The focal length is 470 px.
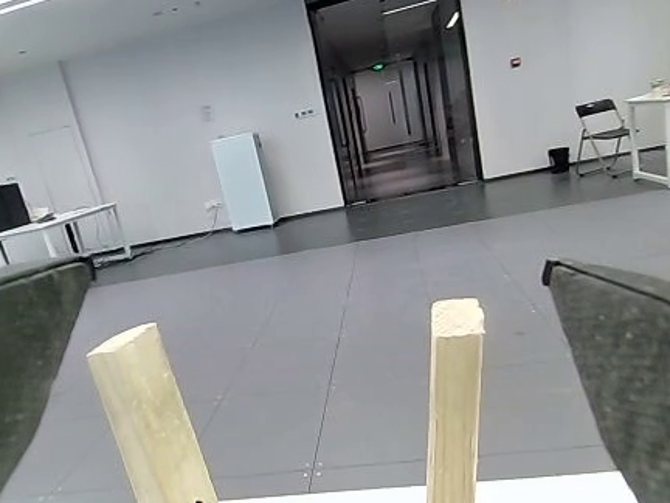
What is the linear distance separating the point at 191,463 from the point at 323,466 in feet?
4.38

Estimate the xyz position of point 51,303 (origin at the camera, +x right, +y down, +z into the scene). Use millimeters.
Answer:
(-50, 9, 82)

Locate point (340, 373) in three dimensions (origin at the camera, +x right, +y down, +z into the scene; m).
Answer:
(0.021, 0.500, 1.946)

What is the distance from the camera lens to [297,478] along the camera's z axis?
4.597ft

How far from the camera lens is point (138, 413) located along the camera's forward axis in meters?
0.19

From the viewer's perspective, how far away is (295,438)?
1.59 m

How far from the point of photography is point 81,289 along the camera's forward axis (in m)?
0.10

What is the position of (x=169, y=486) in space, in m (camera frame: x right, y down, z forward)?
(-0.069, 0.099, 0.199)

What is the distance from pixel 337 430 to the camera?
158.7 cm

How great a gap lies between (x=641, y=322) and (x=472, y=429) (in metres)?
0.11

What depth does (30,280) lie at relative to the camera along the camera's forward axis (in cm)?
7.4

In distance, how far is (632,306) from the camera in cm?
7.1

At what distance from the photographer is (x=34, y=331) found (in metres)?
0.08

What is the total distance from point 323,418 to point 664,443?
5.551 feet

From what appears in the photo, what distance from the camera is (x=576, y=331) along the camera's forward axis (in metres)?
0.09
